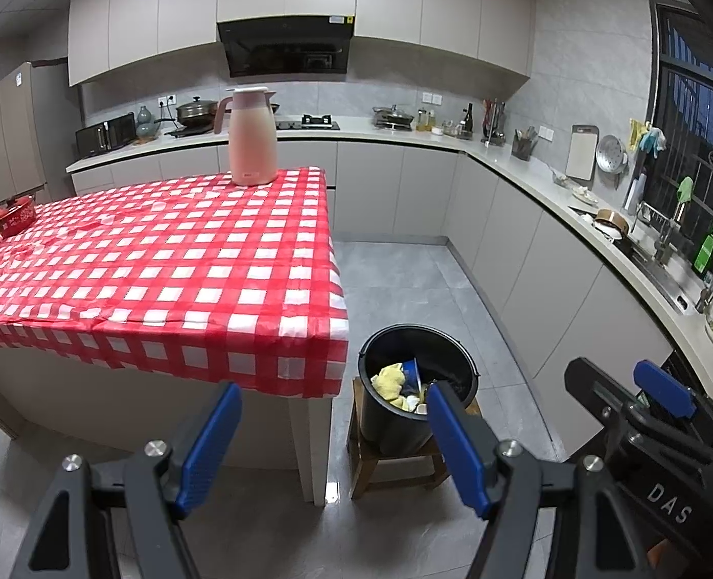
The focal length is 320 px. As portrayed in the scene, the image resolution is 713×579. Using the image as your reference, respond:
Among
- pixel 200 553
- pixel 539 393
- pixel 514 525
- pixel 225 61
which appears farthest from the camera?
pixel 225 61

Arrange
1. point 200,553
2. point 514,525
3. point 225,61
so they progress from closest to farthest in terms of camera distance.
point 514,525 < point 200,553 < point 225,61

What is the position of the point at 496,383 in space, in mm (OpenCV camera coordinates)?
(696, 452, 1381)

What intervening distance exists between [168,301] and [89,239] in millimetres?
388

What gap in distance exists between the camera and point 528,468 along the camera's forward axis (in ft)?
0.23

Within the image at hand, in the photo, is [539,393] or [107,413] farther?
[539,393]

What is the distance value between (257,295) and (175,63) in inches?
98.50

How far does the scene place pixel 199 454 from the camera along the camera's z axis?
0.08 meters

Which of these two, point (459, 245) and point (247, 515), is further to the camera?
point (459, 245)

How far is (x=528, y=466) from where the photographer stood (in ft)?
0.23

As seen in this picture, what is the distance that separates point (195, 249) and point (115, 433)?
2.909ft

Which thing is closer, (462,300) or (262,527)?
(262,527)

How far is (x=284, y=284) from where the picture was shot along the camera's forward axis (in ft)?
1.39

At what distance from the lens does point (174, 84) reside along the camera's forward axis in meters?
1.75

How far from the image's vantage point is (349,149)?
1850mm

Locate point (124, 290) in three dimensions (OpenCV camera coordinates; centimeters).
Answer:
(-35.3, -0.3, 38.3)

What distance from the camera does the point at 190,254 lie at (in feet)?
1.55

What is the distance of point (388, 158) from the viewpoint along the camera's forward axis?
6.299ft

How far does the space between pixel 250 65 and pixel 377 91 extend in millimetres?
992

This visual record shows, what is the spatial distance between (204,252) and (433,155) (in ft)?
6.05

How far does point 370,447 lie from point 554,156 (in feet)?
6.90

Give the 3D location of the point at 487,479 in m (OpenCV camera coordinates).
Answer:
(0.039, 0.054, 0.072)

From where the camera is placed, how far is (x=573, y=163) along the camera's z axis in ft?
4.86
